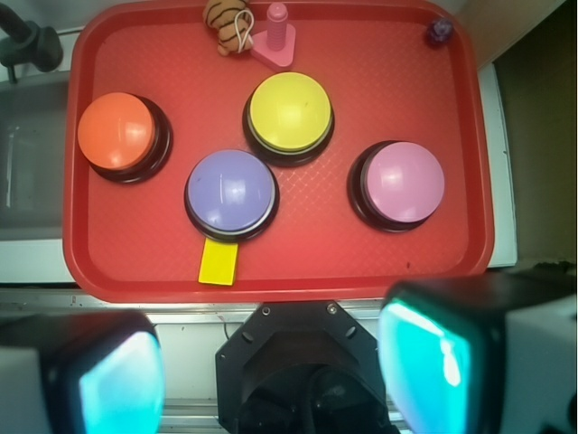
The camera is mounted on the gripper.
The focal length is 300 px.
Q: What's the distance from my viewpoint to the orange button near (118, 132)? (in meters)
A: approx. 0.253 m
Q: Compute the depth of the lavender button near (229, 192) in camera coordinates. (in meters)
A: approx. 0.252 m
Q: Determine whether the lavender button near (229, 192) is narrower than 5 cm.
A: no
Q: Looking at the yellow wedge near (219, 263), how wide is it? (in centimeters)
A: approx. 3.1 cm
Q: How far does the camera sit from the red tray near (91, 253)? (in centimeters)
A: approx. 28.0 cm
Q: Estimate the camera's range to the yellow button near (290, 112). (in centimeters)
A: approx. 25.8 cm
